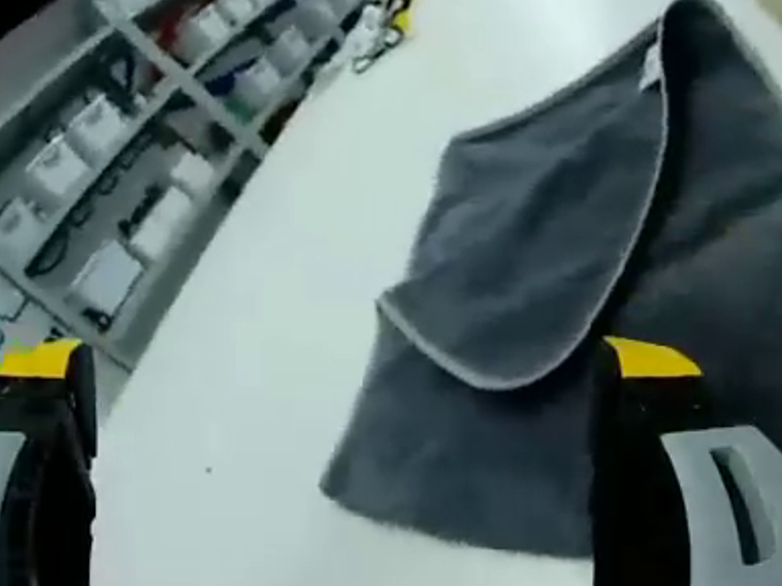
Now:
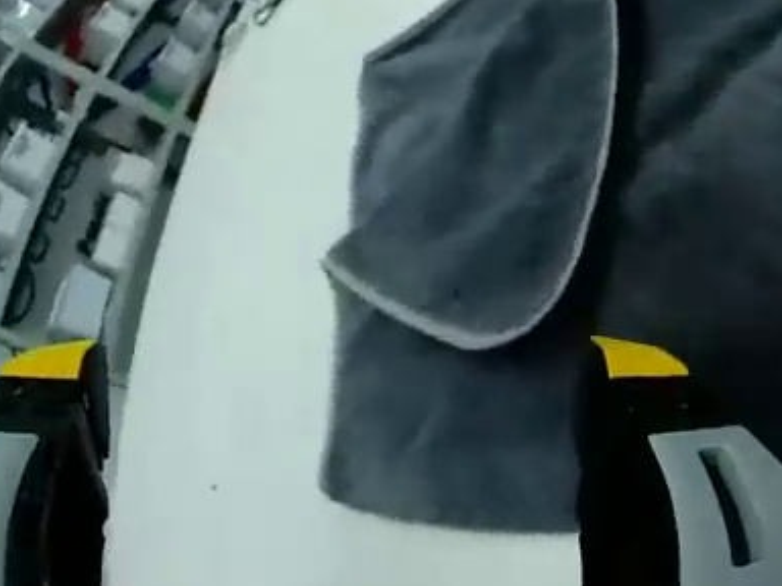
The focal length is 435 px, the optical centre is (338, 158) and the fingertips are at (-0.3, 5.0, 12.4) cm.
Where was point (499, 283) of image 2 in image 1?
[516, 344]
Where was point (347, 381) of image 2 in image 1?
[371, 399]
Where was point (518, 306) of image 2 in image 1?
[526, 363]
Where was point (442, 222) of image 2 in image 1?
[483, 288]
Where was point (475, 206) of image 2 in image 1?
[514, 279]
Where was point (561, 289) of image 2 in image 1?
[562, 357]
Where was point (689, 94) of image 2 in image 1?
[701, 230]
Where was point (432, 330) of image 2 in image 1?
[454, 370]
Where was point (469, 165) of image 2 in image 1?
[518, 245]
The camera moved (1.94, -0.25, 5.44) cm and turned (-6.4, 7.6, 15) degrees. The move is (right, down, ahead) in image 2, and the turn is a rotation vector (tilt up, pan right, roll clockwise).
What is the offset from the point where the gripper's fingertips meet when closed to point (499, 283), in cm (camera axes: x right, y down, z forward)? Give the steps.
Match in image 1: (516, 344)
Lens distortion: too large to triangulate
Depth by eye: about 18.1 cm
Right of the camera: about 7.2 cm
Down from the camera: about 5.7 cm
Offset = (right, down, depth) - fingertips = (7.2, 5.7, 18.1) - (-0.3, 5.0, 12.4) = (7.5, 0.7, 5.7) cm
Would closing now pinch that exact spot? no
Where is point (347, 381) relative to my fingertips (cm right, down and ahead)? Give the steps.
Match in image 1: (371, 399)
Lens distortion: too large to triangulate
Depth by eye: about 25.2 cm
Right of the camera: about 0.5 cm
Down from the camera: about 14.3 cm
Offset = (right, down, depth) - fingertips = (0.5, 14.3, 25.2) - (-0.3, 5.0, 12.4) = (0.8, 9.3, 12.8) cm
Would closing now pinch that exact spot? no
